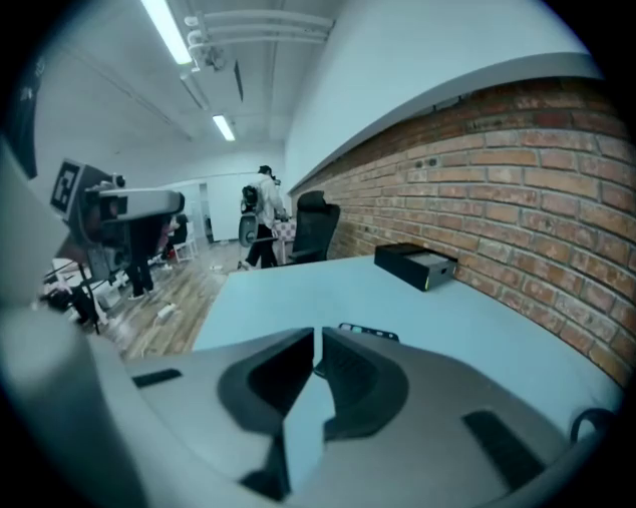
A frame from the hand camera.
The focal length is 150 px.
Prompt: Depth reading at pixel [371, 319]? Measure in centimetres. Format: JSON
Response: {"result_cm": 31.7}

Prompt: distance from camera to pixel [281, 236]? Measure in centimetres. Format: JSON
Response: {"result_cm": 206.6}

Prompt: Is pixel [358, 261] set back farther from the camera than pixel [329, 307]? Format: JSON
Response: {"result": true}

